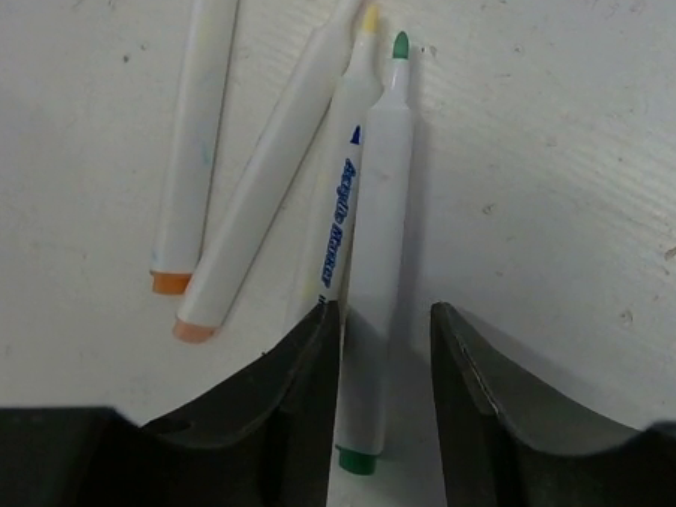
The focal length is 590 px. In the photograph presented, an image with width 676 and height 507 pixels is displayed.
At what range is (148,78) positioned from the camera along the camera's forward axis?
7.03 inches

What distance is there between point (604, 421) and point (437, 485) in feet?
0.28

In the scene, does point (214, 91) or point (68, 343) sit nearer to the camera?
point (214, 91)

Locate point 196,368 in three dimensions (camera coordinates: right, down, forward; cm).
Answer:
(-4.1, 3.3, 17.7)

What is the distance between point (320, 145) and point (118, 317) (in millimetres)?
83

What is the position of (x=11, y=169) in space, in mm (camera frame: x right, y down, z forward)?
(-106, -27, 198)

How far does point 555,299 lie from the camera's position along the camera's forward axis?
14.2 centimetres

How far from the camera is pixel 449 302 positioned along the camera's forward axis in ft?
0.49

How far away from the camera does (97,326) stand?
0.19 metres

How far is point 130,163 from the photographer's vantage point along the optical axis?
18.2 centimetres

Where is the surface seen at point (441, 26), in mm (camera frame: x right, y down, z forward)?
(27, -59, 148)

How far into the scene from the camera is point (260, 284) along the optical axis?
16.9cm

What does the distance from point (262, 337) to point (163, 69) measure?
3.31 inches

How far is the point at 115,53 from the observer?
182 millimetres

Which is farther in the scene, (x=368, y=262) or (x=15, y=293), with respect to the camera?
(x=15, y=293)

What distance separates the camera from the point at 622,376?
137mm

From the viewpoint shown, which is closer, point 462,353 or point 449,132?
point 462,353

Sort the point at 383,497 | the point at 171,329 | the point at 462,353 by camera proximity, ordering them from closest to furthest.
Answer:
the point at 462,353, the point at 383,497, the point at 171,329

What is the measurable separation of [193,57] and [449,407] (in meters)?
0.12

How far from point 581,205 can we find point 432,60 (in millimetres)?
53

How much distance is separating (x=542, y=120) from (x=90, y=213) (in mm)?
137

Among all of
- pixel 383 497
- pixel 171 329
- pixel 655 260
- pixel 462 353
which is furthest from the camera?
pixel 171 329

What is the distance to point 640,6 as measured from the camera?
0.431ft
